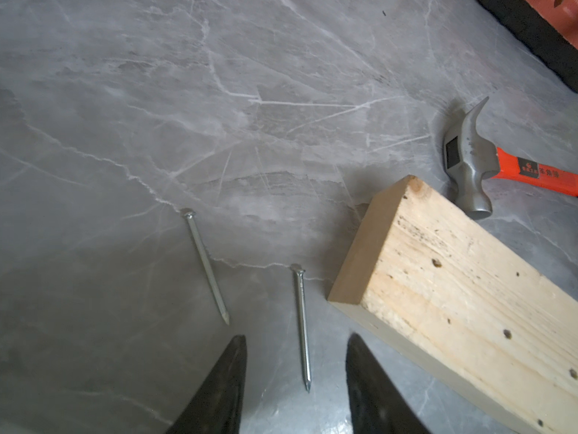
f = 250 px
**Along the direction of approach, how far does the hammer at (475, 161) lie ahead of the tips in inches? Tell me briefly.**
The hammer at (475, 161): 5 in.

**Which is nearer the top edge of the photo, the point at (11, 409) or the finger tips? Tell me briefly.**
The finger tips are closer to the top edge than the point at (11, 409).

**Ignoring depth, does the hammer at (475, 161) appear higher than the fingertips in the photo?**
Yes.

